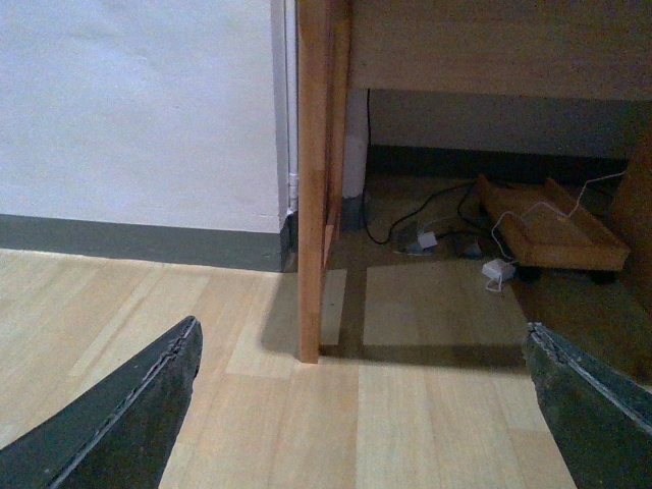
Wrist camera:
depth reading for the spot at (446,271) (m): 1.062
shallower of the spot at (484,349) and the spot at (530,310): spot at (484,349)
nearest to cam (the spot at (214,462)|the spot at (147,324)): spot at (214,462)
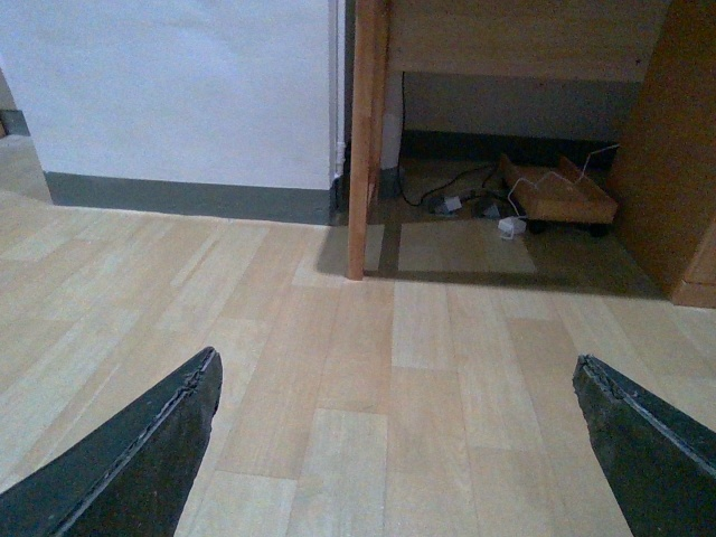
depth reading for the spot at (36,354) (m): 0.838
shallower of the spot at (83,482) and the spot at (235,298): spot at (83,482)
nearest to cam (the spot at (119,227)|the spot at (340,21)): spot at (340,21)
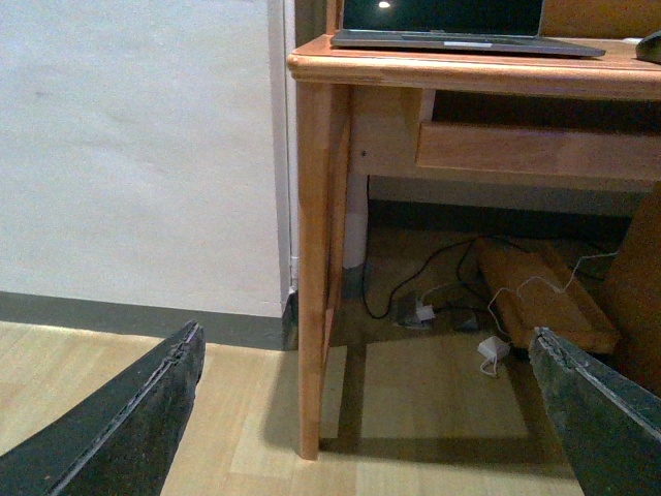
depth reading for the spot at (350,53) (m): 0.424
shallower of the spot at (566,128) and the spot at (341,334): spot at (566,128)
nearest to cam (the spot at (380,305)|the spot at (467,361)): spot at (467,361)
